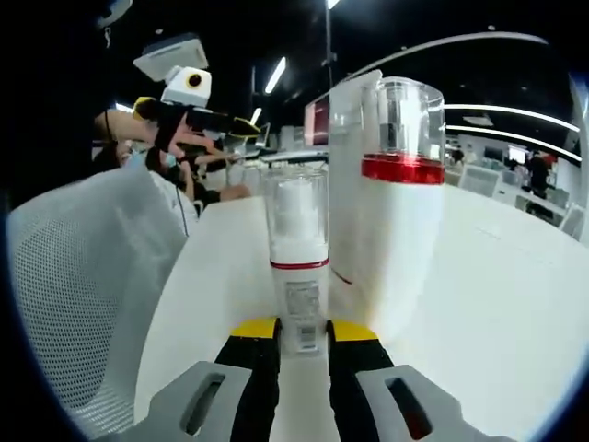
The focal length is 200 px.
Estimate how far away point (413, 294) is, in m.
0.095
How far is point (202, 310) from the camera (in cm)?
16.2
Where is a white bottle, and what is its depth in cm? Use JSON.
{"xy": [295, 192], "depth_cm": 7.5}
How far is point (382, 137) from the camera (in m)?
0.086
